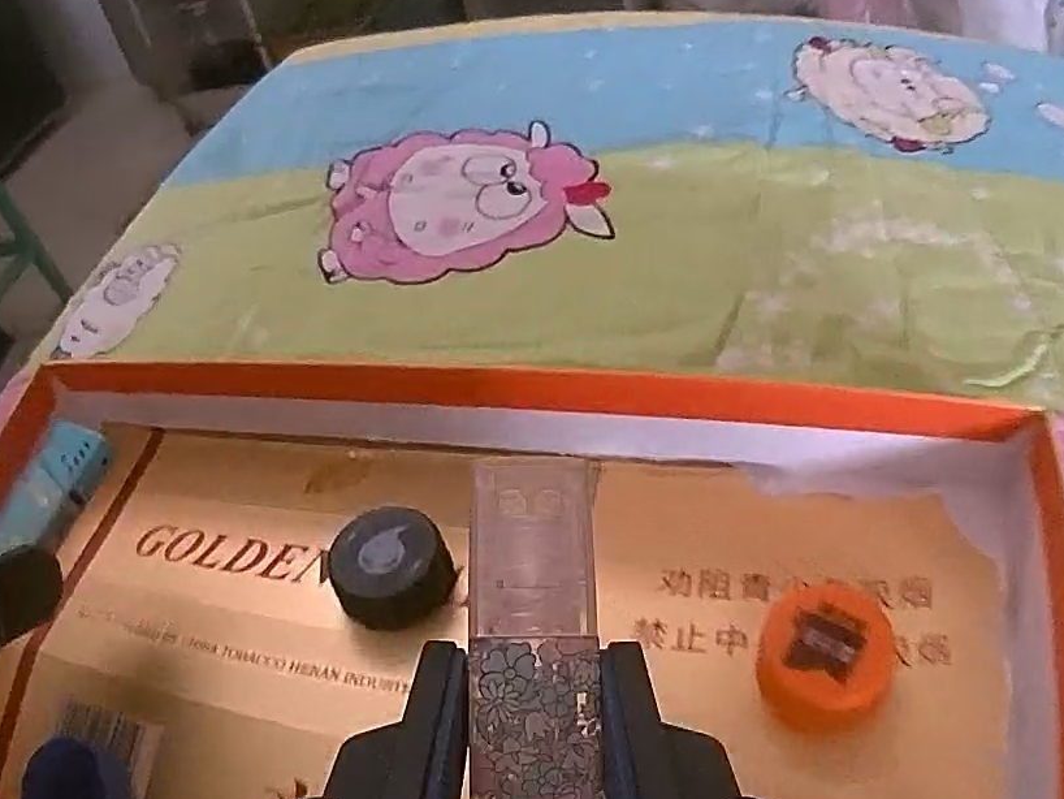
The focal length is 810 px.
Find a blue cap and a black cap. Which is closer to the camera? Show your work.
Blue cap: at (76, 787), depth: about 16.0 cm
Black cap: at (392, 566), depth: about 18.7 cm
Comparison: 16.0 < 18.7
Answer: blue cap
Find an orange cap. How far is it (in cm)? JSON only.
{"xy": [824, 655], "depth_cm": 15.4}
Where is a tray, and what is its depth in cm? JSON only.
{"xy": [554, 388], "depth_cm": 19.4}
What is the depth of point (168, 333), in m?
0.284
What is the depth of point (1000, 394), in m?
0.206
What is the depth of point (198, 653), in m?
0.192
